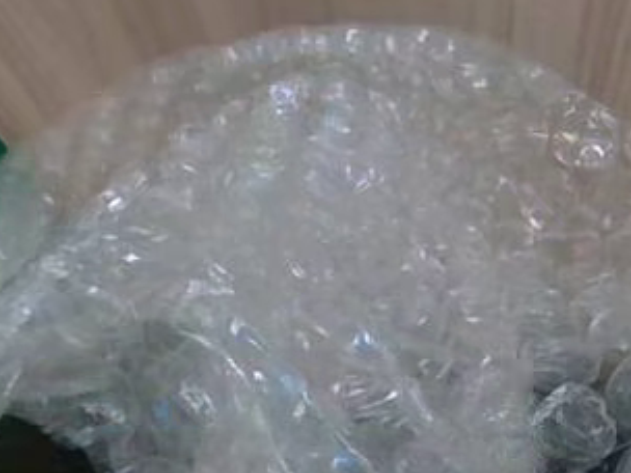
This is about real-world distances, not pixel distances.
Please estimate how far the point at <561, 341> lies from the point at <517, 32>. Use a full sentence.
The Euclidean distance from the point at <561, 341> to the point at <517, 32> measures 8.5 in.
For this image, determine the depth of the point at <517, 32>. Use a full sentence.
The distance from the camera to the point at <517, 32> comes out to 12.2 in.
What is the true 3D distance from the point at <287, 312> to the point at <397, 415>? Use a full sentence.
The direct distance between the point at <287, 312> and the point at <397, 415> works out to 0.8 in.
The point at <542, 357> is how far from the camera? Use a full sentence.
By my estimate, the point at <542, 357> is 4.6 in from the camera.
